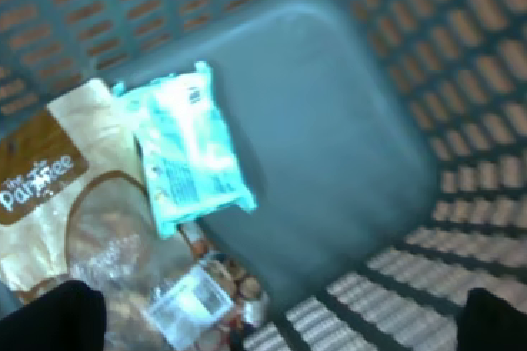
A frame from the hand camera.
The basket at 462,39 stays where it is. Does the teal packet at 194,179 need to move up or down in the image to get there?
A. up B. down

A. up

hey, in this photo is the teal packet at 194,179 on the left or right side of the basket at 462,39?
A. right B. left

B. left

